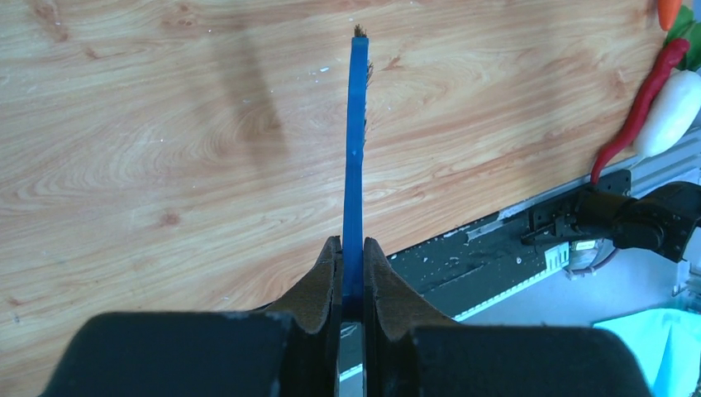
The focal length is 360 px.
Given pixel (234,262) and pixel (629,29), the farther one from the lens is pixel (629,29).
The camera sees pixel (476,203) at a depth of 17.7 in.
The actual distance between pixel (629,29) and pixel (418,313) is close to 23.9 in.
